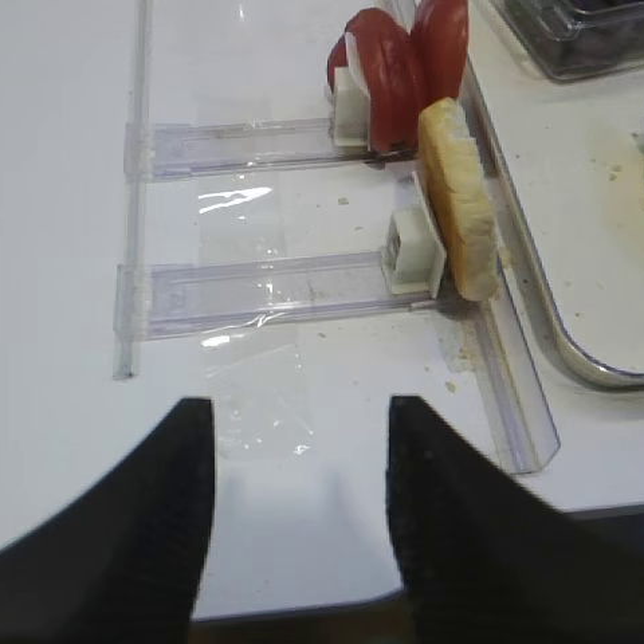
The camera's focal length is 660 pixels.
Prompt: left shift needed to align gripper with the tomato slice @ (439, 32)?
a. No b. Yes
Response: a

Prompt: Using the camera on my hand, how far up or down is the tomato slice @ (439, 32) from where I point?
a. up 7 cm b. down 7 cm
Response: a

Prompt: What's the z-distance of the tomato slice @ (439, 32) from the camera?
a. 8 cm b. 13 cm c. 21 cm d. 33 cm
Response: d

